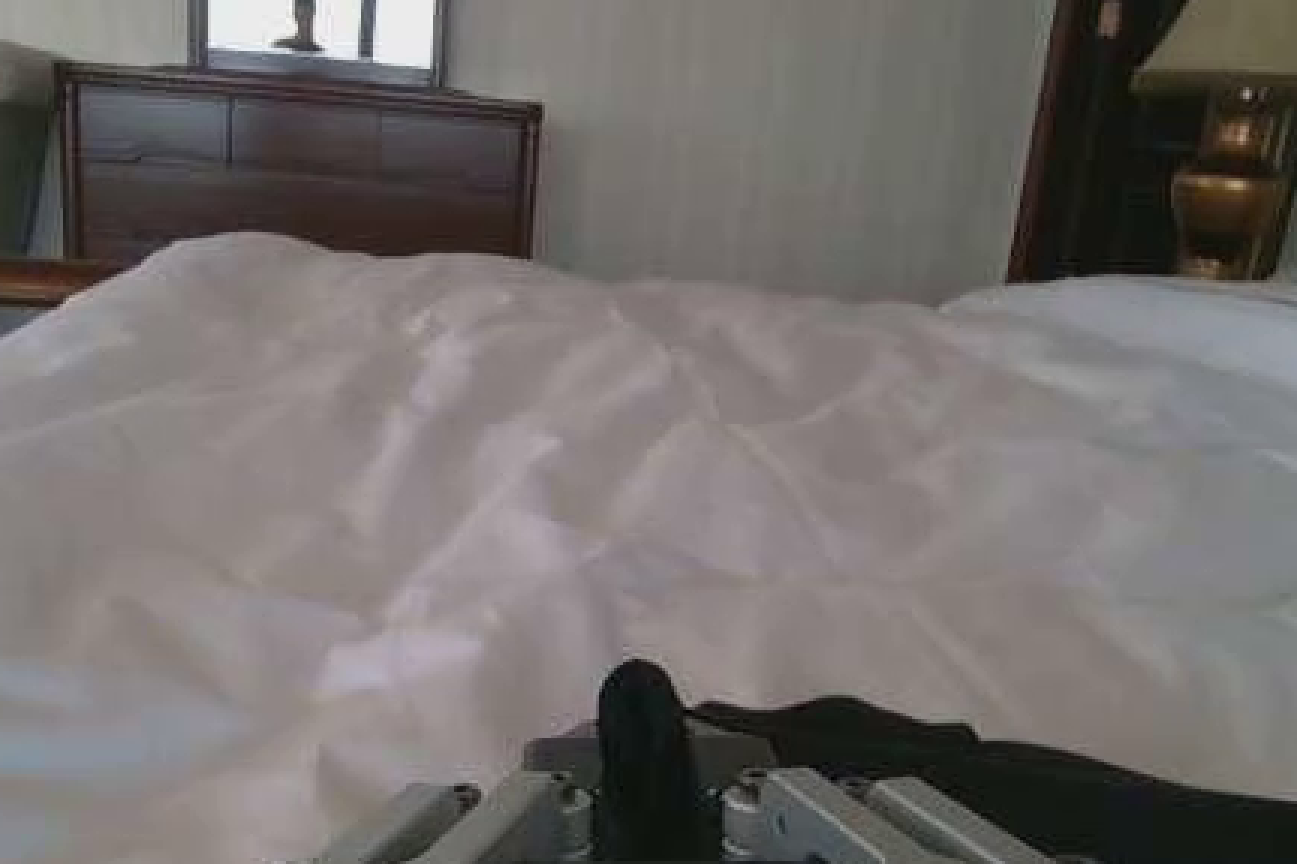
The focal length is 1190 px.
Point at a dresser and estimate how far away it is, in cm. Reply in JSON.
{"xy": [176, 155], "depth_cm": 287.3}
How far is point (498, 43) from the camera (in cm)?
336.6
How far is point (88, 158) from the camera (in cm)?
284.5
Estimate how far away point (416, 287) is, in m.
1.236
